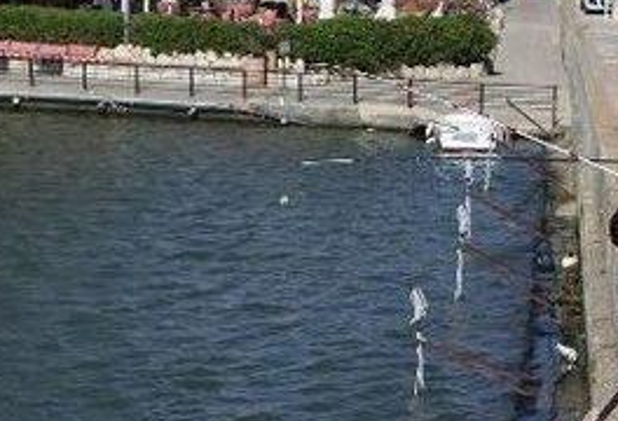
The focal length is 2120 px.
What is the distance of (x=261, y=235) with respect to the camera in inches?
1179

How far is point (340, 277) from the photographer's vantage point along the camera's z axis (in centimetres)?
2705

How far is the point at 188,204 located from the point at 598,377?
19.5m

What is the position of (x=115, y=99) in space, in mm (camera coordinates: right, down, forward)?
(-3876, -2227, 43007)

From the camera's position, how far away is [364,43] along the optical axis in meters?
45.4

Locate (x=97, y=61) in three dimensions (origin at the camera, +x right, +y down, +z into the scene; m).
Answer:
(-4.53, -3.17, 45.87)

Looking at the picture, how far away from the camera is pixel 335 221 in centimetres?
3125

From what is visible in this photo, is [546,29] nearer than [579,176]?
No

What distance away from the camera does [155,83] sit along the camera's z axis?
45167 mm

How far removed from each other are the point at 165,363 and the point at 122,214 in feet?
31.4

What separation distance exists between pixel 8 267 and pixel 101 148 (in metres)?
11.2

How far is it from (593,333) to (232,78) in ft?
99.7

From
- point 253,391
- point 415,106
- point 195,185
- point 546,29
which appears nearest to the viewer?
point 253,391

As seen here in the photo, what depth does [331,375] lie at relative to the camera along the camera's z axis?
71.8 feet

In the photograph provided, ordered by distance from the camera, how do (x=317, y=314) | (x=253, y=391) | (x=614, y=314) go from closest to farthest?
(x=614, y=314) → (x=253, y=391) → (x=317, y=314)

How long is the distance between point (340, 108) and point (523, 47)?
12.1 m

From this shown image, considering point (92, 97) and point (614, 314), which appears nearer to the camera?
point (614, 314)

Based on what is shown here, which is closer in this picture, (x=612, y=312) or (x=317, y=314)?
(x=612, y=312)

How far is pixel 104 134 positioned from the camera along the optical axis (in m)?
40.6

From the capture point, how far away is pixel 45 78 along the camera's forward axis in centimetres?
4590

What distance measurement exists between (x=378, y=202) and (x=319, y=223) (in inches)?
88.1

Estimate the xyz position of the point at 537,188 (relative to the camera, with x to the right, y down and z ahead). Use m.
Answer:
(3.81, -0.37, 35.32)

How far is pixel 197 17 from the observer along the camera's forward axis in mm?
48804
